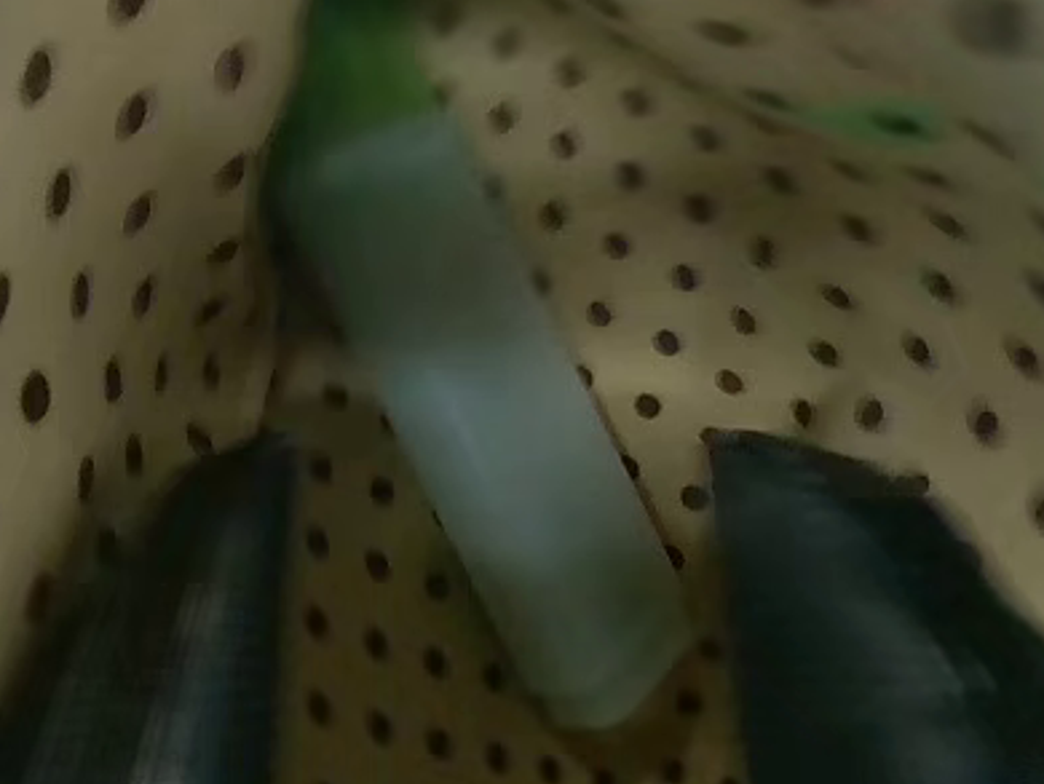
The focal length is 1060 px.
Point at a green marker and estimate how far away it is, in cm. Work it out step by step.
Position in the image: (469, 450)
Edge pixels: (356, 358), (530, 282)
Size in pixels = √((530 - 356)² + (358 - 282)²) = 190 px
Real size ≈ 2.3 cm
Depth = focal length × real size / size in pixels = 1060 × 2.3 / 190 = 12.8 cm
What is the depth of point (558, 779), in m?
0.134
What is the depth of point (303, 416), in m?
0.131
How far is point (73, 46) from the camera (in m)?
0.068
